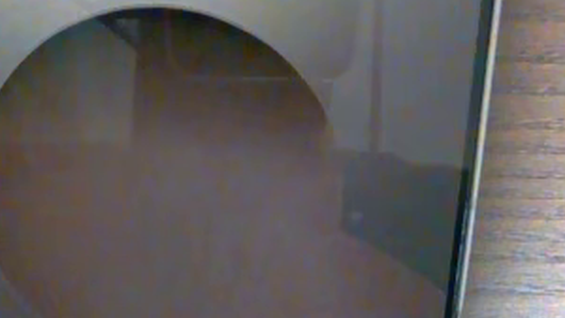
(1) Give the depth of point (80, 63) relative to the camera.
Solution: 3 inches
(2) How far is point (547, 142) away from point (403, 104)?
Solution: 1 inch
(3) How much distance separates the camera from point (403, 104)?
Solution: 3 inches
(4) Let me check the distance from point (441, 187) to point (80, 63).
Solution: 2 inches
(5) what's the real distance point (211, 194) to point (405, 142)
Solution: 1 inch
